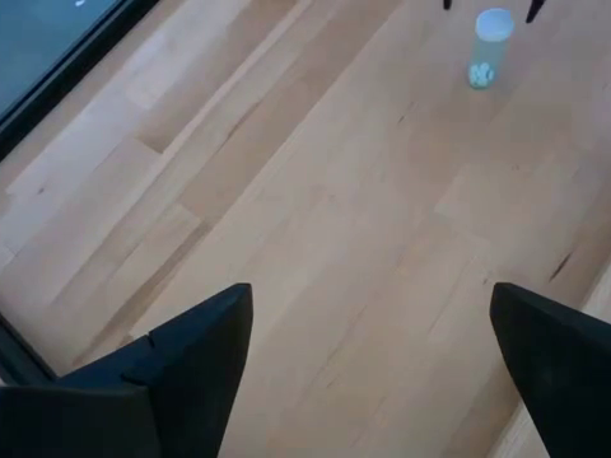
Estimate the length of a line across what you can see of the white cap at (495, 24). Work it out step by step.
Real span ~ 2.6 cm
Opposite edges: (476, 24), (513, 24)
Apparent span = 513 - 476 = 37 px
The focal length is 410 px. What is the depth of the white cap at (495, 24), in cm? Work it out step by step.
Depth = focal length * real span / apparent span = 410 * 2.6 / 37 = 28.8 cm
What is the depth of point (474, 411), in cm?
27.1
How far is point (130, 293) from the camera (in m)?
0.34
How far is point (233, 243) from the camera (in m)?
0.34
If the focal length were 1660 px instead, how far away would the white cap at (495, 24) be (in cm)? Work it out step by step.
Depth = focal length * real span / apparent span = 1660 * 2.6 / 37 = 116.6 cm
